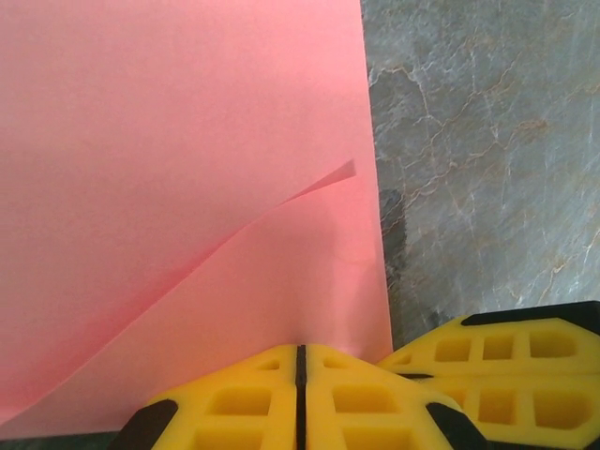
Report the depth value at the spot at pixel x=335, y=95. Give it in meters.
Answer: 0.082 meters
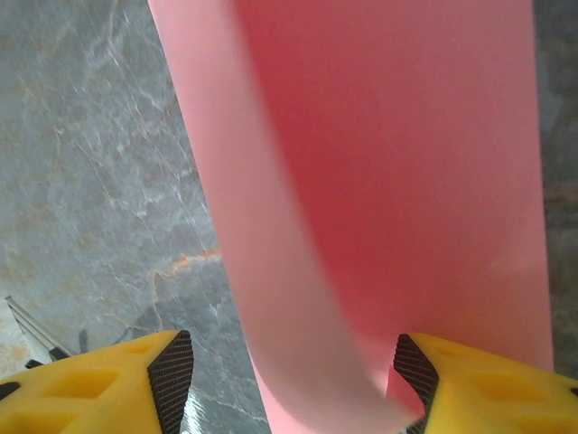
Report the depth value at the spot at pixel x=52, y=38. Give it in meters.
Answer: 0.153 meters
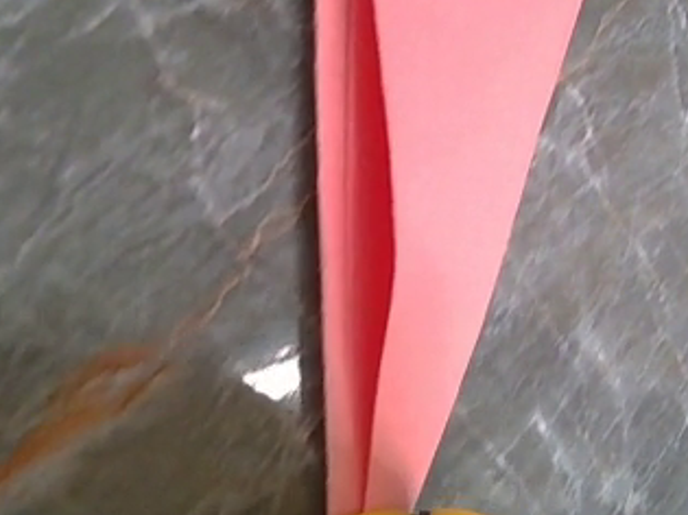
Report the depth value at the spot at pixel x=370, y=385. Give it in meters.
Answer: 0.090 meters
